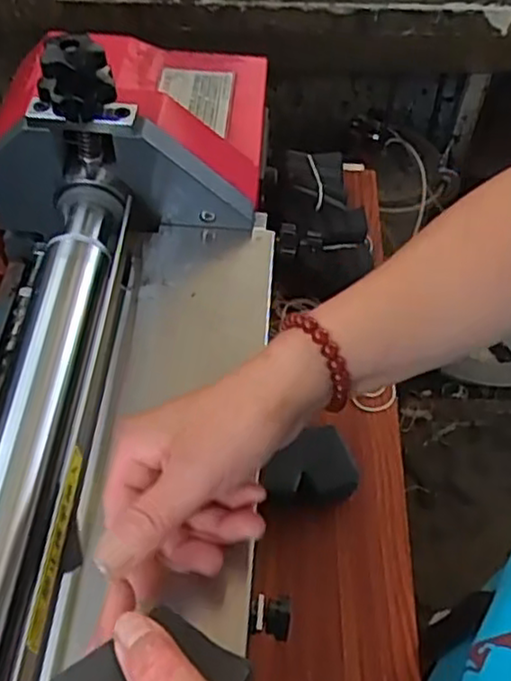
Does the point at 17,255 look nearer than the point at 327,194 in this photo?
Yes

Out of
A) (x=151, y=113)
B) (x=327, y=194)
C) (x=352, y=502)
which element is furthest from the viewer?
(x=327, y=194)

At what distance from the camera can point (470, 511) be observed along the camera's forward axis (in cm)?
134.5

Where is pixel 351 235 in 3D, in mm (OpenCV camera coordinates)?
(97, -107, 700)

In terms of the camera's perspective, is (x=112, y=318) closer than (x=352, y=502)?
Yes

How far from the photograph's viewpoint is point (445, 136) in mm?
1461

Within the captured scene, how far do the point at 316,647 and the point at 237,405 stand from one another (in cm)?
30.0

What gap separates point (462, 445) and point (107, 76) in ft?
3.701

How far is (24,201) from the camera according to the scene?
513 mm

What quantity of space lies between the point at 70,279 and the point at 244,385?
16.7 cm

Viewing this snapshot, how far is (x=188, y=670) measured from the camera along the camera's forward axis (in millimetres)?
272

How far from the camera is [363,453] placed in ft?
1.993

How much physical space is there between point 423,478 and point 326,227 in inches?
31.84

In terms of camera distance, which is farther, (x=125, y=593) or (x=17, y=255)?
(x=17, y=255)

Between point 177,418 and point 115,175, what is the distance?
23.1 cm

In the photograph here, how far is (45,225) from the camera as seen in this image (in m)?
0.530

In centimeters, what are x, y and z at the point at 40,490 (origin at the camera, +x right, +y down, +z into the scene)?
(-11.4, 8.0, 37.7)

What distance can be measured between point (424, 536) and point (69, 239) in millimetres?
1076

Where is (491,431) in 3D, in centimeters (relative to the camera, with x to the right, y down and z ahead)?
(46.6, 17.8, 137.4)

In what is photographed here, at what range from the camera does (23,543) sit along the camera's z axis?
363 millimetres

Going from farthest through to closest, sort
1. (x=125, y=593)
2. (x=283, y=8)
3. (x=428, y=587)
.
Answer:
(x=428, y=587), (x=283, y=8), (x=125, y=593)

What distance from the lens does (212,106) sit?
0.605 metres

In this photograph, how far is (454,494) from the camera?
1356 mm
